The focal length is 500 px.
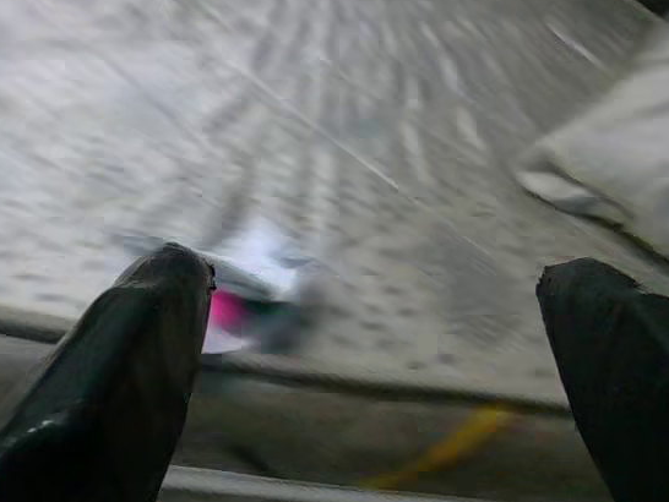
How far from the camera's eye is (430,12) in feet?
2.371

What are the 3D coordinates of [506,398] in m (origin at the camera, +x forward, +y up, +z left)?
(0.252, -0.075, -0.087)

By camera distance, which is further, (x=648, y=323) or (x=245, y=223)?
(x=245, y=223)

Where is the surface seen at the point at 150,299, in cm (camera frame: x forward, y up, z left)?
(7.2, -0.7, 2.7)

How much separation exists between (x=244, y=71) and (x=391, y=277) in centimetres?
26.6

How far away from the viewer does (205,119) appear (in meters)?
0.381

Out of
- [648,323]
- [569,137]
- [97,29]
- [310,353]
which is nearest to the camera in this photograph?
[648,323]

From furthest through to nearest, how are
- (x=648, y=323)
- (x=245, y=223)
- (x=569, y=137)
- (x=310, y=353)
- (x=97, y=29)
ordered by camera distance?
1. (x=97, y=29)
2. (x=569, y=137)
3. (x=245, y=223)
4. (x=310, y=353)
5. (x=648, y=323)

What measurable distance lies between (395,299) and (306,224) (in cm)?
7.4

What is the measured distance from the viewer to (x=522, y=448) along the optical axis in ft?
0.841

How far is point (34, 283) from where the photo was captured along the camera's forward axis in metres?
0.243

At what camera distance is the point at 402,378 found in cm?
24.7

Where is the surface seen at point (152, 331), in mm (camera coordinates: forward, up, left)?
(69, -11, 25)

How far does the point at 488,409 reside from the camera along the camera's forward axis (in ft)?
0.819

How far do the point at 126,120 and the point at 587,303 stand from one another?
13.78 inches

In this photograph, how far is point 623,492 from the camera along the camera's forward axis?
7.5 centimetres

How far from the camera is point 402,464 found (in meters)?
0.255

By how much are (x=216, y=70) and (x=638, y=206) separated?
1.174ft

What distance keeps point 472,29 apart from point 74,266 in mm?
644

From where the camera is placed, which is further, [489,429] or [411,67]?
[411,67]

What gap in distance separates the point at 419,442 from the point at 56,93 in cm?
34.5

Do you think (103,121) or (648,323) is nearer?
(648,323)

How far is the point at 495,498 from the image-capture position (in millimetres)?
270
